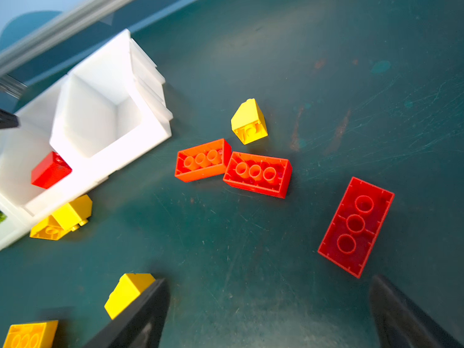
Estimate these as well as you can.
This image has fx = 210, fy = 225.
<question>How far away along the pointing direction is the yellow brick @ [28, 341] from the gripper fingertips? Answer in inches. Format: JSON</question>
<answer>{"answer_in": 2.5}</answer>
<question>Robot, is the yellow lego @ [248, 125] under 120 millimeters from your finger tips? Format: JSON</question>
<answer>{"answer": false}</answer>
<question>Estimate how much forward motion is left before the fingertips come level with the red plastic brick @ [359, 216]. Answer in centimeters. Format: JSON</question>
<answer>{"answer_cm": 6.4}</answer>
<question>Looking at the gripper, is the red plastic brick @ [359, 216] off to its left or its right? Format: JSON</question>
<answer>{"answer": "right"}</answer>
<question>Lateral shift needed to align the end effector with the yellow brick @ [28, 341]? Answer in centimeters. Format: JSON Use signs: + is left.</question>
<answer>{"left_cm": 24.7}</answer>
